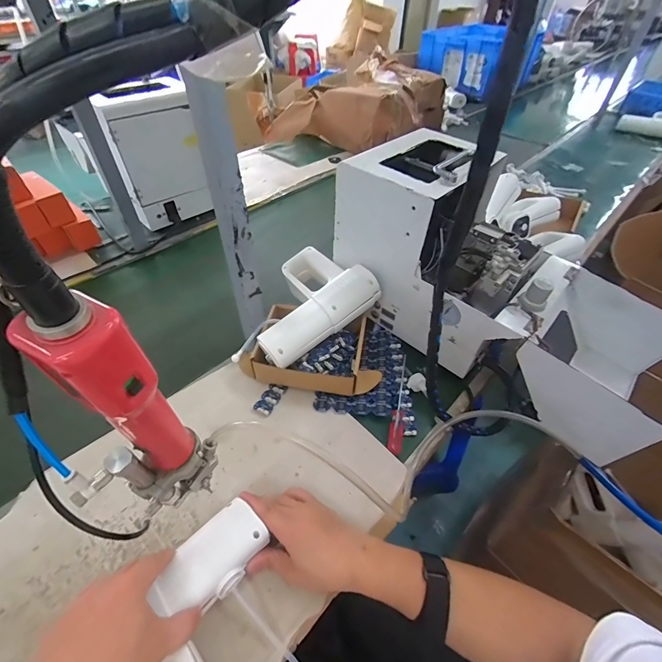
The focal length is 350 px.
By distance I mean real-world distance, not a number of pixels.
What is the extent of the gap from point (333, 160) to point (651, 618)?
1277mm

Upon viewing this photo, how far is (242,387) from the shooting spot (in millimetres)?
552

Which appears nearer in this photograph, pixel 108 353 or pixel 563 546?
pixel 108 353

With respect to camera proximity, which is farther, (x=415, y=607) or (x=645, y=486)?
(x=645, y=486)

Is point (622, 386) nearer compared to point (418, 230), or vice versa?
point (418, 230)

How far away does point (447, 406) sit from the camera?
61.2 centimetres

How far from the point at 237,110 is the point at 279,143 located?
1.067m

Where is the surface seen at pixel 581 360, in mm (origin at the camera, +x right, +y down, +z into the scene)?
(436, 52, 601)

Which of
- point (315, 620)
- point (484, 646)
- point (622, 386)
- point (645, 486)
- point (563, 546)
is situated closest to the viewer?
point (484, 646)

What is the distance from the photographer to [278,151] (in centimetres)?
125.6

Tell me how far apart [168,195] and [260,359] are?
0.543 metres

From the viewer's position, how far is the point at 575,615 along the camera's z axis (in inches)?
13.11

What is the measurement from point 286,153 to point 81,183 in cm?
65.7

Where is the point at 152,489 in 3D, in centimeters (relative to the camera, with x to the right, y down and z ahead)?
(-13.1, 11.6, 25.4)

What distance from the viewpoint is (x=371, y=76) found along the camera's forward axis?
46.26 inches

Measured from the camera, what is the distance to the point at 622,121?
159.4 centimetres

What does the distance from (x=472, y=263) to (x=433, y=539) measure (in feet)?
3.058

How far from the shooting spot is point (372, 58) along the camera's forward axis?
117.1cm

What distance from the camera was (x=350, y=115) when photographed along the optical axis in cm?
111.5

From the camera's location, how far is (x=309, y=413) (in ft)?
1.738

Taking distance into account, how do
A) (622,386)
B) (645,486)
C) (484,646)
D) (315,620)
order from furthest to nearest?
1. (645,486)
2. (622,386)
3. (315,620)
4. (484,646)

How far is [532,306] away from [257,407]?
42.0 centimetres

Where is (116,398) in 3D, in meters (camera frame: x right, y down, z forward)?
(-0.103, 0.032, 0.166)
